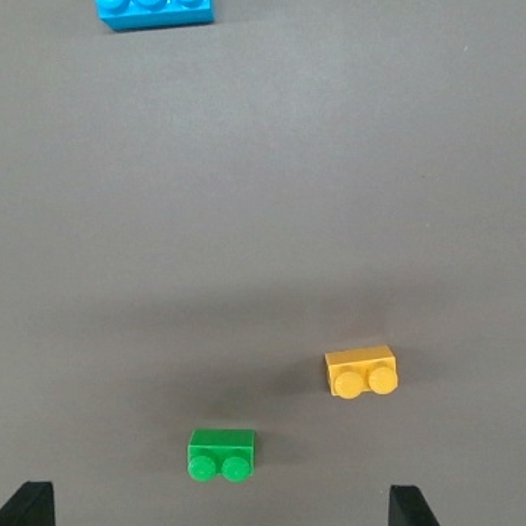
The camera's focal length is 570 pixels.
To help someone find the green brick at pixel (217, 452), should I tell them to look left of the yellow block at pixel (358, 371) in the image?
Yes
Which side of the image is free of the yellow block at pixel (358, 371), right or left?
Left
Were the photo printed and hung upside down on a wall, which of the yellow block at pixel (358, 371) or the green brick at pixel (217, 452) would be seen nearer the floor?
The yellow block
